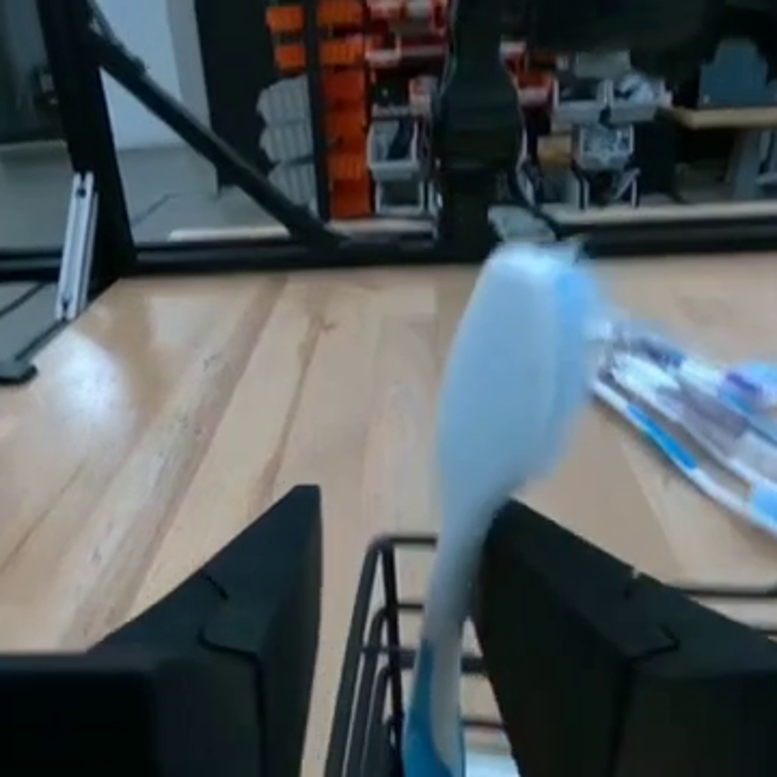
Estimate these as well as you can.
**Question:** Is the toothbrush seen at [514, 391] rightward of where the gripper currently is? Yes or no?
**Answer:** yes

